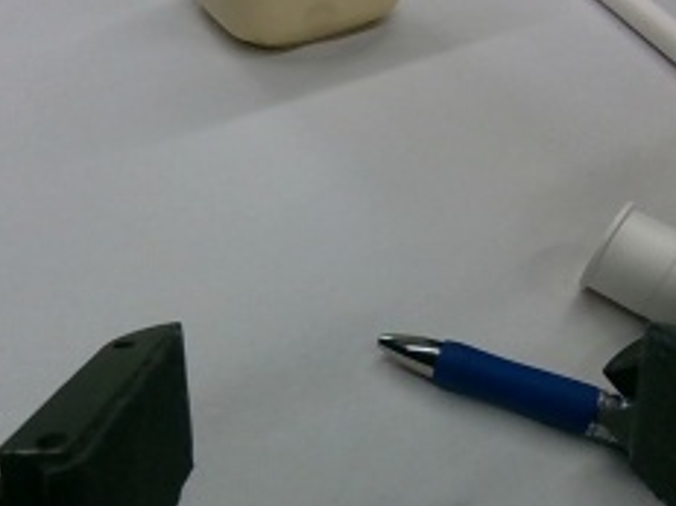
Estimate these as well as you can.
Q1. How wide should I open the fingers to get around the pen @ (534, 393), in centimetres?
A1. 1.1 centimetres.

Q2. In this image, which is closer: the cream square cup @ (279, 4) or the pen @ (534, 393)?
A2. The pen.

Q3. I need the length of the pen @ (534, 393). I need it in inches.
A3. 2.3 inches.

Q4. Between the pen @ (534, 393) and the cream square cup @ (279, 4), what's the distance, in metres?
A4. 0.182 metres.

